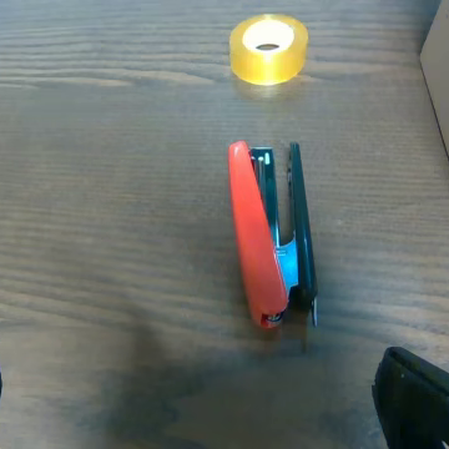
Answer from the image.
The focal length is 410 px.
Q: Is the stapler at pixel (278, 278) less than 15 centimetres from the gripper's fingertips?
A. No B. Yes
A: B
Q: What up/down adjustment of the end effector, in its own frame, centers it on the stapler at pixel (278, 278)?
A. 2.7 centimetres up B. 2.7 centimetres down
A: B
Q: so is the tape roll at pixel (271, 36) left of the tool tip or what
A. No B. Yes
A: A
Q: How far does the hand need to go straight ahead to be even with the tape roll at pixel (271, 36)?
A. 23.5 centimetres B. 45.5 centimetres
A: A
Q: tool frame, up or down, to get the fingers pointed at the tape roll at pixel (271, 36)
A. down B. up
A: B
